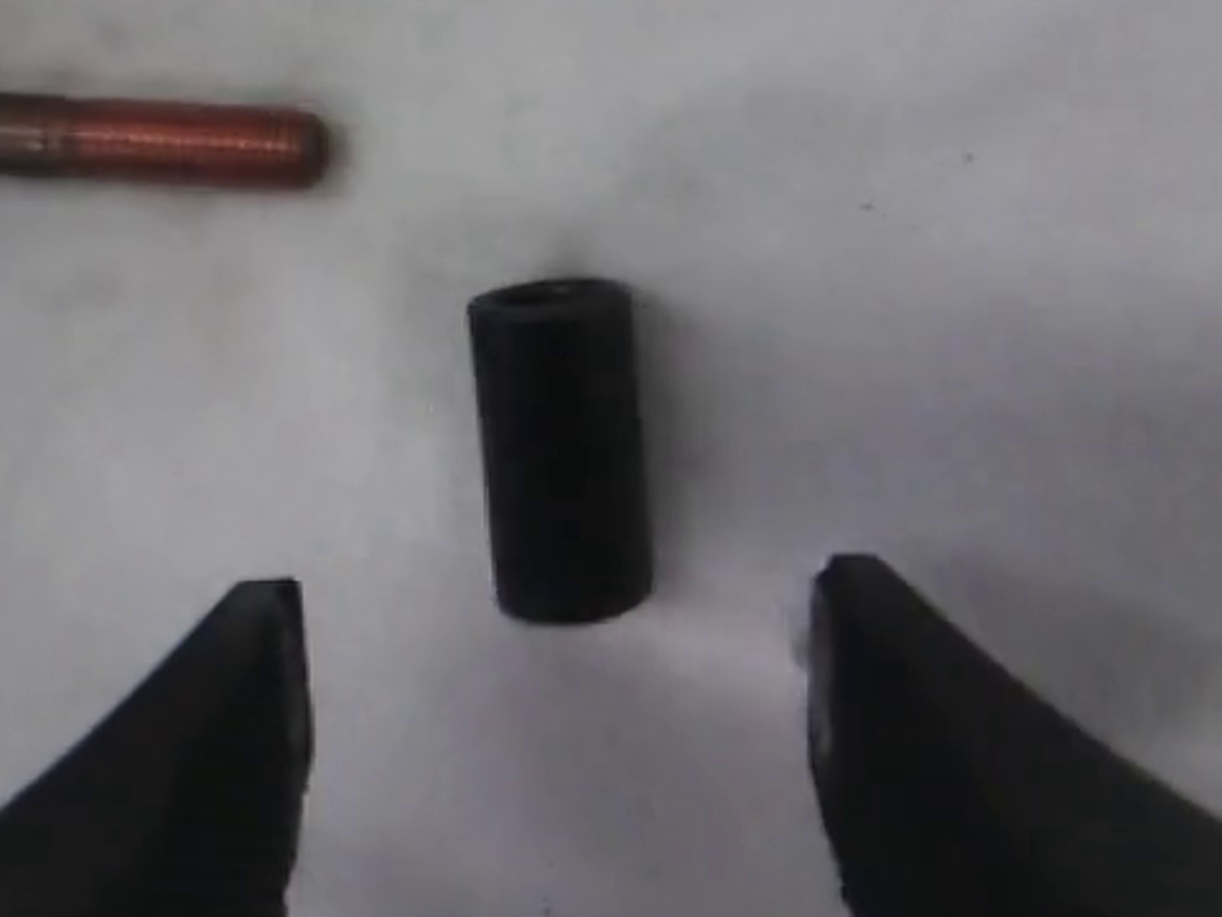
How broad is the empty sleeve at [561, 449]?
1.7 cm
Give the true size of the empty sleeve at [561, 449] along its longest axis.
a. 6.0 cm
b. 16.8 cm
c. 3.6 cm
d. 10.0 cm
c. 3.6 cm
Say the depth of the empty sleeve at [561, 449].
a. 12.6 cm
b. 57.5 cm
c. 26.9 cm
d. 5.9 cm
a. 12.6 cm
